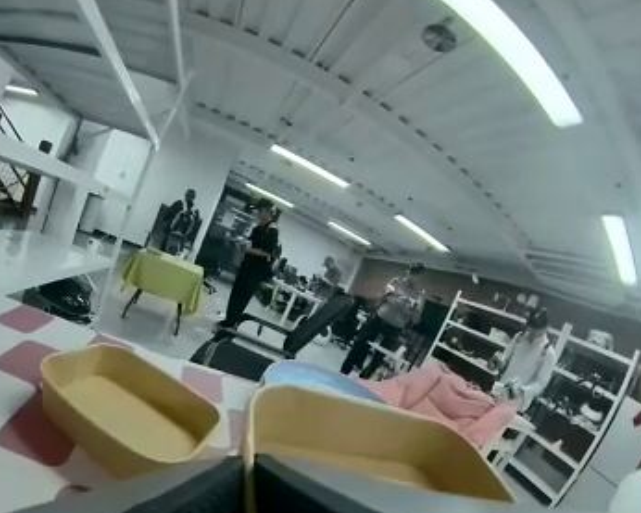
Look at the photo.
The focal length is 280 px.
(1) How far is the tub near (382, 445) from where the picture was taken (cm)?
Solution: 15.8cm
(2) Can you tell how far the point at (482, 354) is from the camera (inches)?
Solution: 162.0in
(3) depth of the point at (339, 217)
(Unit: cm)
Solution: 563.5cm
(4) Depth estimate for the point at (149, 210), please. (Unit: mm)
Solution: 4495mm
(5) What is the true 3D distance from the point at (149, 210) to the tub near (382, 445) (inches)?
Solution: 213.0in
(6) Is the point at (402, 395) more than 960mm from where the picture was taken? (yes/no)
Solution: yes
